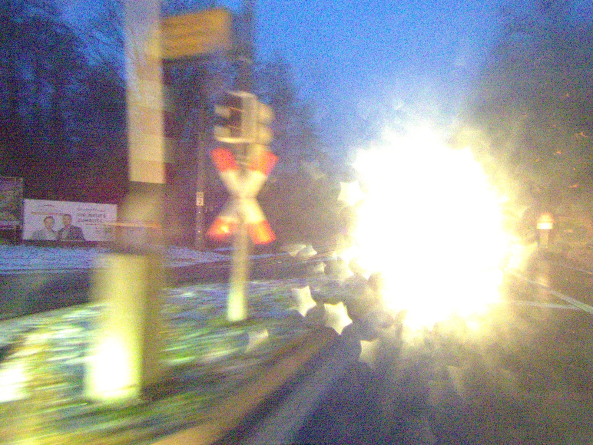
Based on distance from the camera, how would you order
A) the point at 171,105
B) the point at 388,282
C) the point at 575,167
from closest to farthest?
the point at 171,105 < the point at 388,282 < the point at 575,167

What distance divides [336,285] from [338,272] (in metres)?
2.41

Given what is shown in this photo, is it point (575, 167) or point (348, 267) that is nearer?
point (348, 267)

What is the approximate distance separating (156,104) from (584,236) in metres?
32.6

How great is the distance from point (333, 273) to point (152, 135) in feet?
25.9

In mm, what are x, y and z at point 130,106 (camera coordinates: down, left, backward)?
(-857, 1287, -2832)

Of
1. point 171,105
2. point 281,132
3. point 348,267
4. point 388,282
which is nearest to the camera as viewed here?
point 171,105

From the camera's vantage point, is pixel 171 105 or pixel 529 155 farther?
pixel 529 155

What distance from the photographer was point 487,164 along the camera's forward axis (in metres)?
35.0

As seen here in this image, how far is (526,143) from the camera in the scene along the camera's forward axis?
29624 millimetres

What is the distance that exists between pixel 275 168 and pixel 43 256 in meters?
11.1

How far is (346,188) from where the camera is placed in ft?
143

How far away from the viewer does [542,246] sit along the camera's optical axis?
27716 millimetres

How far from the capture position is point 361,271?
10.8 metres

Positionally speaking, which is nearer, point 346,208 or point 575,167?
point 575,167

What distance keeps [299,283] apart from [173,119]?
579 centimetres

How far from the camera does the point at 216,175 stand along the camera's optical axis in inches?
192

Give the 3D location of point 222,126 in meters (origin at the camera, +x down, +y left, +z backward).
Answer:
(-1.23, 0.99, -4.88)

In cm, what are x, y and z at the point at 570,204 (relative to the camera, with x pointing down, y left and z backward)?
(-149, -2302, -3069)

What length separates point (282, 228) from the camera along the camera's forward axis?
4.98 m

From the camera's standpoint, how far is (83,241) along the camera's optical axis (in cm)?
1601

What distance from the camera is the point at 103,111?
2.76m

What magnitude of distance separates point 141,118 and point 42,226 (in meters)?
15.6
